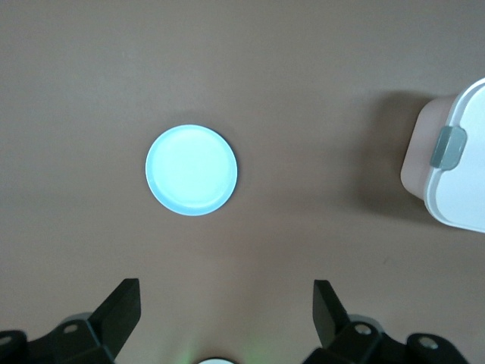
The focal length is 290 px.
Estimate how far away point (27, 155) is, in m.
0.61
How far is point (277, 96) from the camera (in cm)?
57.8
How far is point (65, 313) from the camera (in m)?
0.69
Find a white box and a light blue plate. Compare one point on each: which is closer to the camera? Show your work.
White box: pixel (459, 170), depth ≈ 45.1 cm
Light blue plate: pixel (191, 170), depth ≈ 61.1 cm
Compare the depths: 45.1 < 61.1
Answer: white box
